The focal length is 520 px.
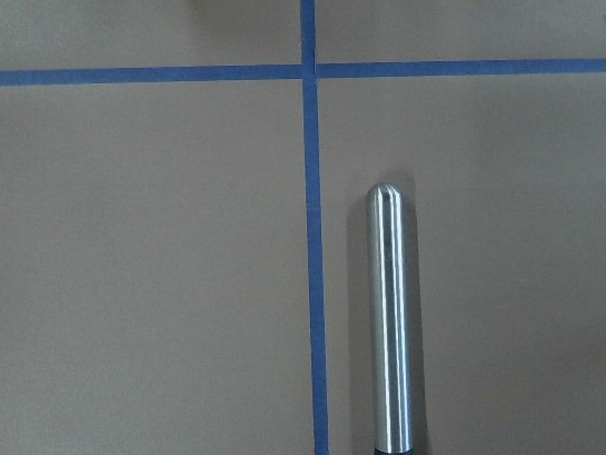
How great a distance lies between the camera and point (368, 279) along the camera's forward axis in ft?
1.14

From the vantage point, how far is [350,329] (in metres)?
0.35

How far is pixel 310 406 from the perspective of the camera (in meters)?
0.35

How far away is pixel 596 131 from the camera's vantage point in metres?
0.35

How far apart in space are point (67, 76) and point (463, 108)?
0.27m

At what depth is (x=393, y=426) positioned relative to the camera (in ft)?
1.09

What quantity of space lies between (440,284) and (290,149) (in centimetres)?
13.7

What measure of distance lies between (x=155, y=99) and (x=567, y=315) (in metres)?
0.32

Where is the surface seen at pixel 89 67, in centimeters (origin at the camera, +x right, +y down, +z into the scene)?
(-14.1, -10.6, 34.9)

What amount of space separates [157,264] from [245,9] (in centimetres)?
18.0

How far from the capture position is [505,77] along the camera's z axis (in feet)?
1.14

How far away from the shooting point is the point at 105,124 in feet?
1.15

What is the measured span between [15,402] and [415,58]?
1.160 ft

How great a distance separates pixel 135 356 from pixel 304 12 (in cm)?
25.6

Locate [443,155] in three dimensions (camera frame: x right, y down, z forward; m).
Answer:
(0.095, -0.049, 0.348)

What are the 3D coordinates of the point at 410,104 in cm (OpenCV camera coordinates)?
(7.3, -8.4, 34.8)

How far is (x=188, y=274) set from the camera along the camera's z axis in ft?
1.15

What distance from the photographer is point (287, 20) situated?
0.35 m
